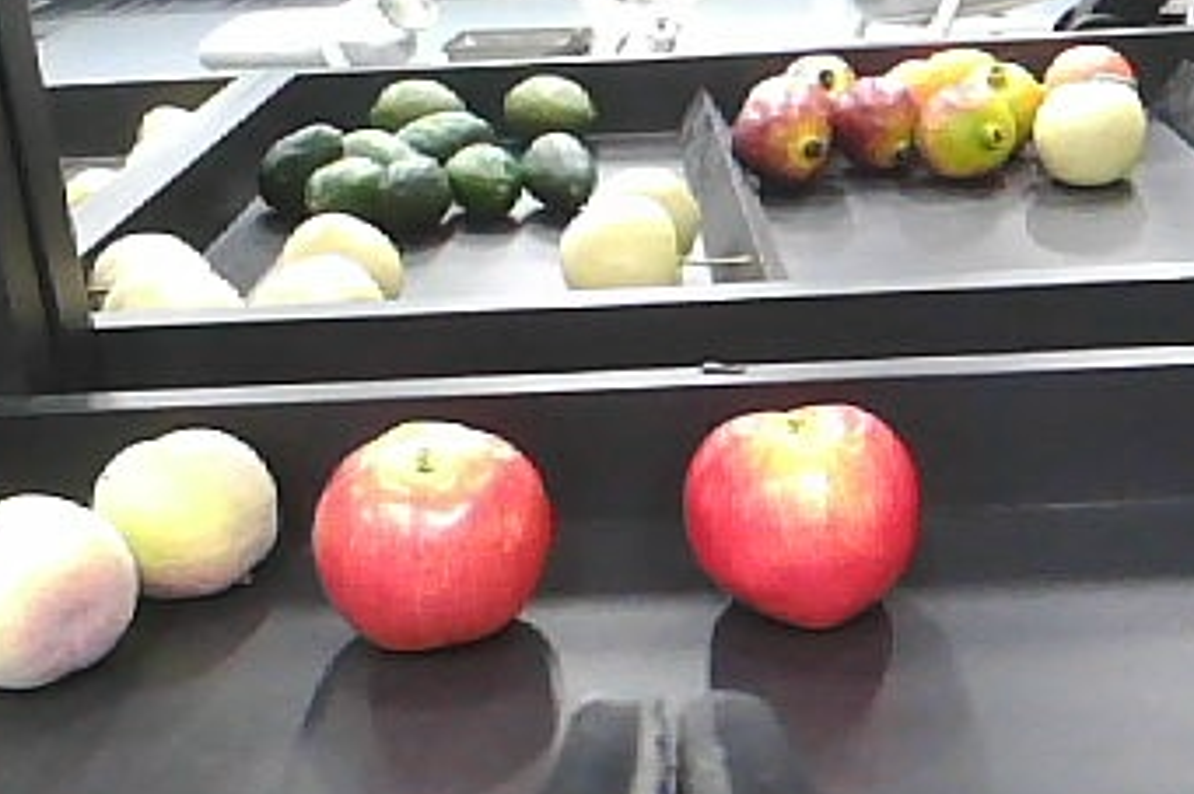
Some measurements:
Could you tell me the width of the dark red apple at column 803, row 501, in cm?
About 9.7 cm
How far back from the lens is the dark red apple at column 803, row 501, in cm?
About 69.2 cm
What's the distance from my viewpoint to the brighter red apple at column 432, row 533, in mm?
About 688 mm
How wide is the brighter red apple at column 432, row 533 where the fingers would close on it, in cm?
About 9.7 cm
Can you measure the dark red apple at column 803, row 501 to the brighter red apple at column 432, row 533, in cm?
About 14.8 cm
